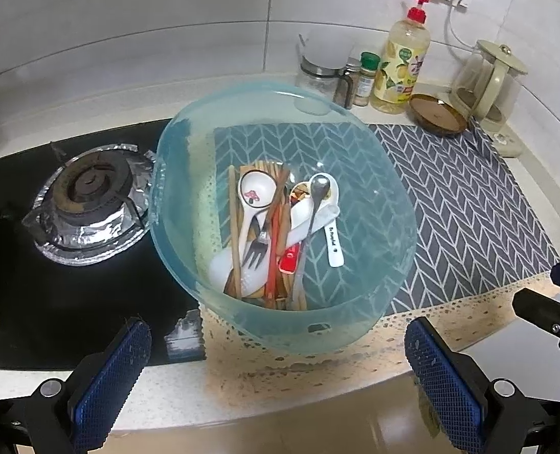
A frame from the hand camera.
Question: Please verify whether the lens is less than 100 cm from the point at <132, 15>. Write 1 for yes and 0 for no.
Answer: 1

Question: Does the point at <327, 173> appear deeper in the image than the point at <19, 331>? Write 1 for yes and 0 for no.
Answer: 1

Question: depth of the point at <398, 252>
Round it.
Answer: 28 cm

Question: How far is the point at <208, 34> from where the picture was taken? Round it.
Answer: 48 cm

Question: Is the point at <51, 332> nearer than 20 cm to the camera or not? Write 1 for yes and 0 for no.
Answer: 0

